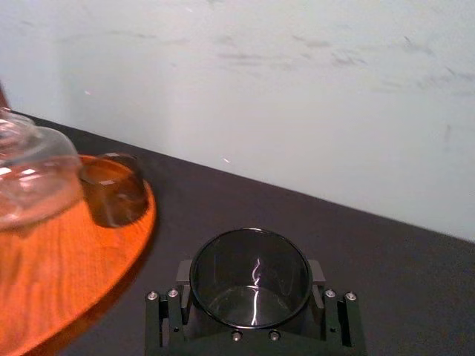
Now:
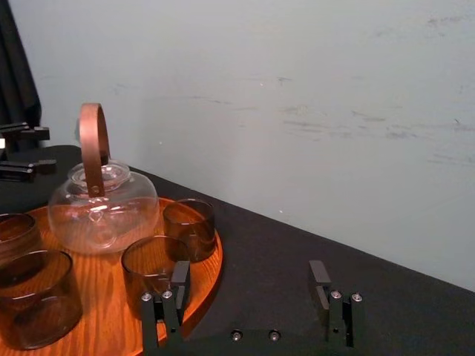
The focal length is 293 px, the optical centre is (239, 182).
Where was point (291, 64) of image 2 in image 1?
out of view
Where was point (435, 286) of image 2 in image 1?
[383, 226]
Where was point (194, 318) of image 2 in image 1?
[117, 290]
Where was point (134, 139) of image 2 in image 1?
[56, 90]
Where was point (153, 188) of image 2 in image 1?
[69, 144]
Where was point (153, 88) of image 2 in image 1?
[65, 24]
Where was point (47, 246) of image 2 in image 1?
out of view
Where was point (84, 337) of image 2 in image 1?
out of view
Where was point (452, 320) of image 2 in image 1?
[398, 259]
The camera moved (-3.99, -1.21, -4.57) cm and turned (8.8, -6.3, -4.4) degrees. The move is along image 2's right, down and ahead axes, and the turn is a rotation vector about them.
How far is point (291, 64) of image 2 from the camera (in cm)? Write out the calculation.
Same point in image 1: out of view, so can't triangulate
Depth ≈ 40.3 cm
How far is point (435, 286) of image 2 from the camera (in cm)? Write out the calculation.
Same point in image 1: (383, 226)
Lens distortion: small
Corrected for the turn = (383, 226) rotated by (-8.8, 6.3, 4.4) degrees = (426, 292)
Shift in x = 426 - 435 = -9 px, too small to triangulate
Depth ≈ 34.2 cm
